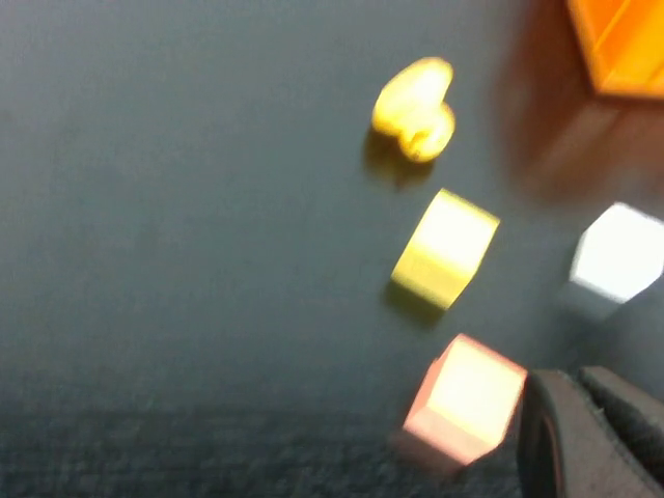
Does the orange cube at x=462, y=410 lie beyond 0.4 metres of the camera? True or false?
false

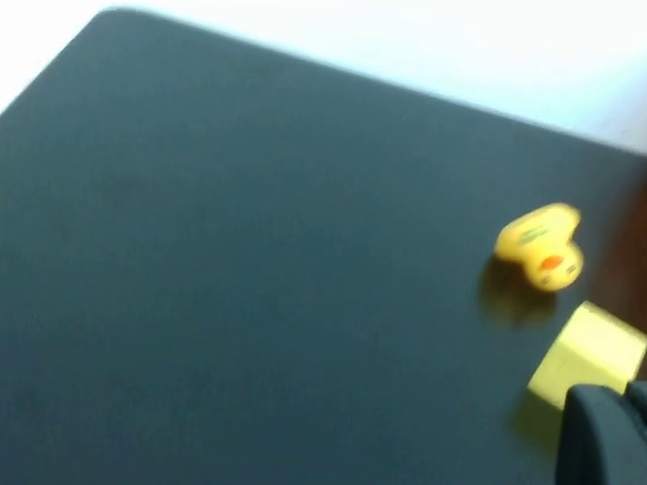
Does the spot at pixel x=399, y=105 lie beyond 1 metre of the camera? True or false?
false

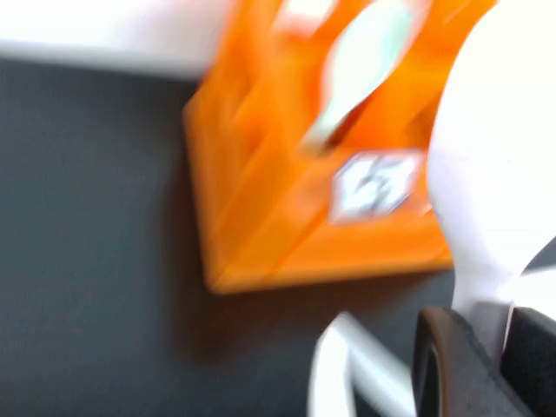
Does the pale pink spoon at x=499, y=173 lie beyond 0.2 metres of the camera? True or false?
false

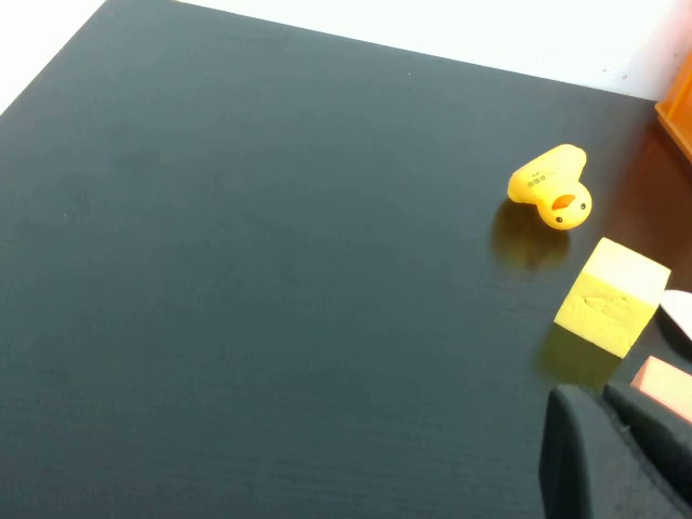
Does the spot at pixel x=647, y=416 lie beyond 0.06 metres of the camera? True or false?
true

